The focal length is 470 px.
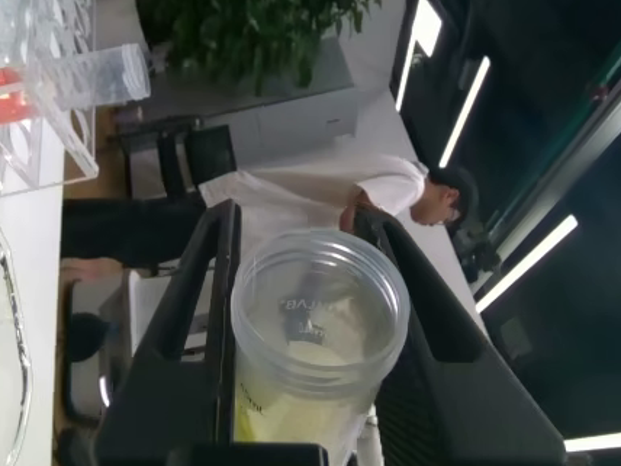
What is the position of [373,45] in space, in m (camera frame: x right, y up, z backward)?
(0.556, 1.690, -4.348)

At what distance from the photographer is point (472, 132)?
16.736 feet

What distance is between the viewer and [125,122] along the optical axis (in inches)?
124.43

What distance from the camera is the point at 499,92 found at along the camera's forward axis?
455.5 cm

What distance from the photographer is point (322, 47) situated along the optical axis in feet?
11.358

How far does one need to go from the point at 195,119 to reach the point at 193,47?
0.446 meters

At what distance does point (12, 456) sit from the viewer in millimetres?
254

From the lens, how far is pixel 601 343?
413.7cm

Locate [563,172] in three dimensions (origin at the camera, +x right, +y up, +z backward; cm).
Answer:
(195.3, 47.4, -387.9)

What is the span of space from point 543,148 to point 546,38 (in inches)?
34.34

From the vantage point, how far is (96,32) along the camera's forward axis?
8.820 ft

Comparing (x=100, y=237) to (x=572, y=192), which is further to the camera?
(x=572, y=192)

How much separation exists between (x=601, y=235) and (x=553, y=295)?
31.51 inches

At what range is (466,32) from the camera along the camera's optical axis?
4795 mm

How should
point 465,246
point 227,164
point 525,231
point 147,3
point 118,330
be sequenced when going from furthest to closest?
point 465,246
point 525,231
point 227,164
point 147,3
point 118,330

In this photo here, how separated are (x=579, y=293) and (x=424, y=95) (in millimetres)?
2647

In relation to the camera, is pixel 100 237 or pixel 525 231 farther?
pixel 525 231
